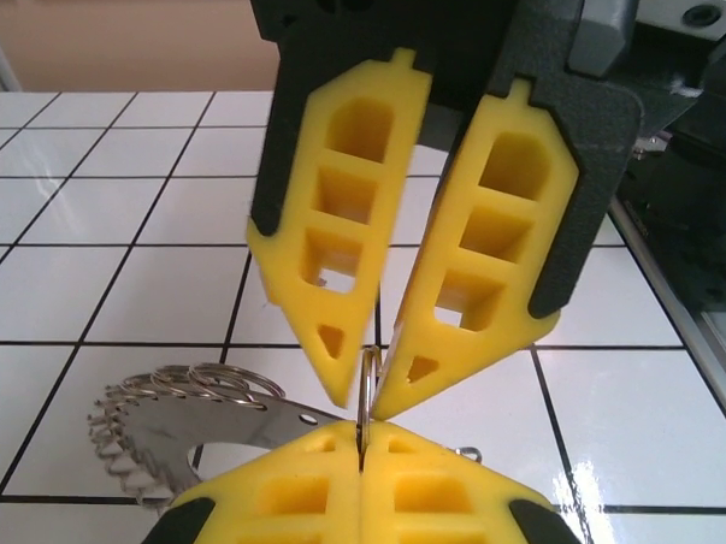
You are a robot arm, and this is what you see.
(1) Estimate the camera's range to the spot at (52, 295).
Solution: 346 mm
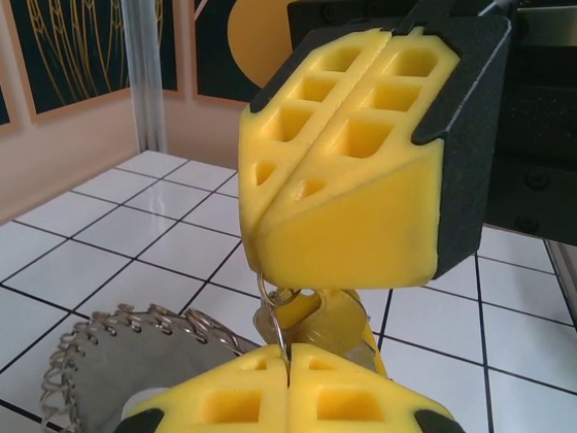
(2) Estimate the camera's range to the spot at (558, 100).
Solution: 106 mm
